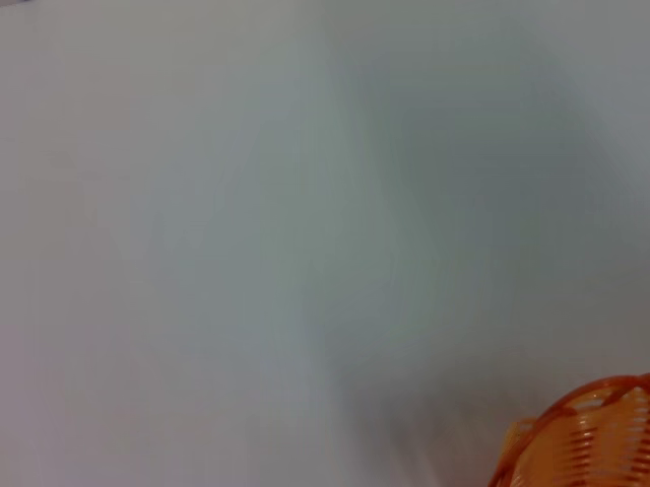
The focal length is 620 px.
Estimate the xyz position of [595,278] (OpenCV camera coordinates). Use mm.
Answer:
(117, 14, 263)

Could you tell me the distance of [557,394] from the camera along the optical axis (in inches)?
9.50

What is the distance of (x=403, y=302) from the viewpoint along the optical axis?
24.4cm

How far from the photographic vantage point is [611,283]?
0.264 m

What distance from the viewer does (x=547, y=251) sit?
264 mm

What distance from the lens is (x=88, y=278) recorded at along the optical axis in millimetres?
227

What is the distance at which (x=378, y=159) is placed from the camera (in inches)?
10.48

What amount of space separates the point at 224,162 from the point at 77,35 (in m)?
0.084

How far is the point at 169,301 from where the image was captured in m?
0.229

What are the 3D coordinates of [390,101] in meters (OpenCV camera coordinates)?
(0.033, -0.065, 0.278)

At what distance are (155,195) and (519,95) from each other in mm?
173

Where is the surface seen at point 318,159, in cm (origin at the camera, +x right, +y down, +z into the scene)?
(0.0, -3.7, 26.1)

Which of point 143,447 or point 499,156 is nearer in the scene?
point 143,447

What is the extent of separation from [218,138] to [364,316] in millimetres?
95

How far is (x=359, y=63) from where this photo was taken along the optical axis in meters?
0.283

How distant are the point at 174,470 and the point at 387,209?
0.129 meters

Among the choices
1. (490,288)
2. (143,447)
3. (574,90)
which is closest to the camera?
(143,447)

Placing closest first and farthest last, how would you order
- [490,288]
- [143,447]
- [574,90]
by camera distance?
[143,447], [490,288], [574,90]

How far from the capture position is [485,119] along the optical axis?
28.4cm

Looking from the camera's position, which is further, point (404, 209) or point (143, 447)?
point (404, 209)

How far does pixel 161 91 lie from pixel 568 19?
20.5 centimetres

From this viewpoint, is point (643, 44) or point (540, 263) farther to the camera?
point (643, 44)

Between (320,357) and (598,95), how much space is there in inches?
7.44
